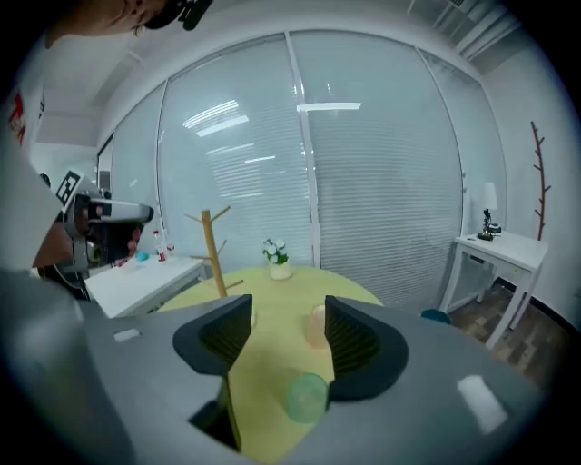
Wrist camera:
**Question:** What is the depth value of the tree at <213, 244>?
**Answer:** 319mm.

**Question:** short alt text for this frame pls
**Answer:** Fisheye gripper view of a room with tables

**Question:** Could you figure out which of the surface at <307, 269> and the orange cup at <316, 326> is farther away?
**Answer:** The surface at <307, 269>.

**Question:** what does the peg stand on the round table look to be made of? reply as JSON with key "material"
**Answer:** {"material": "wood"}

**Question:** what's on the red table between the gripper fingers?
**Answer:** table's yellow-green, not red; cups on it

**Question:** Of the two, the surface at <365, 183> and the surface at <363, 282>, which one is farther back?
**Answer:** The surface at <363, 282>.

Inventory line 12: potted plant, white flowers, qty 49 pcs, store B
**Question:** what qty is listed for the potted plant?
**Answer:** 49 pcs

